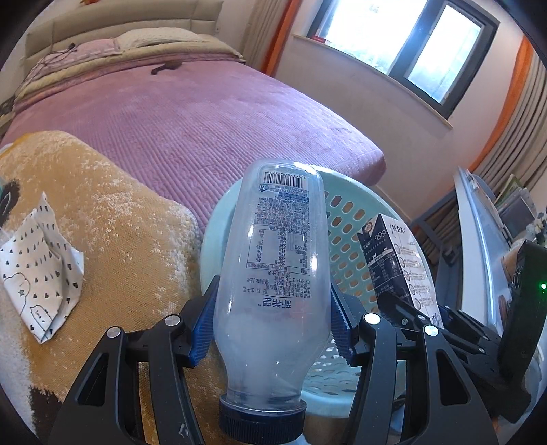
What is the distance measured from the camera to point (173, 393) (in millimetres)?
39

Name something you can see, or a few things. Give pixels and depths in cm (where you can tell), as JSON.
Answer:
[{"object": "pale green perforated basket", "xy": [345, 212], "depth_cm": 27.1}, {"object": "empty clear plastic bottle", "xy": [277, 274]}, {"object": "purple cover", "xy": [191, 116], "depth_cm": 54.9}, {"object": "white patterned wrapper", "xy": [38, 267]}, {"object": "yellow blanket", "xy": [130, 223], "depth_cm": 10.5}]

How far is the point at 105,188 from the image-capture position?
10.8 centimetres

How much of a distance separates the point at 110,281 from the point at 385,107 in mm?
1791

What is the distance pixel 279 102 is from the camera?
834 mm

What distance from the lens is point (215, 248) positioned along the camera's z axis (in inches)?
5.39

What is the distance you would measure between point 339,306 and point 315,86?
2.00 meters

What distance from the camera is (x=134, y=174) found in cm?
35.8

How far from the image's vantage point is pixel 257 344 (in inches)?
3.22

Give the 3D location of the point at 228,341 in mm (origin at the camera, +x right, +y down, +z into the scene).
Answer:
(-21, 52, 84)

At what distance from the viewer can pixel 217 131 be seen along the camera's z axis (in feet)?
1.75

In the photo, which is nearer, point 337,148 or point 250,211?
point 250,211

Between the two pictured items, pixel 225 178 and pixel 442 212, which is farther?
pixel 442 212

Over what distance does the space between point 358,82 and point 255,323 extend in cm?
185.1

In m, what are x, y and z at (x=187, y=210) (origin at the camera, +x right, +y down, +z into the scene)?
(-0.076, -0.014, 0.171)

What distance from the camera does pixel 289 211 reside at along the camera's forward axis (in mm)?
113

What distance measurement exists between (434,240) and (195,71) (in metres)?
2.04

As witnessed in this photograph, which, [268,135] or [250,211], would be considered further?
[268,135]
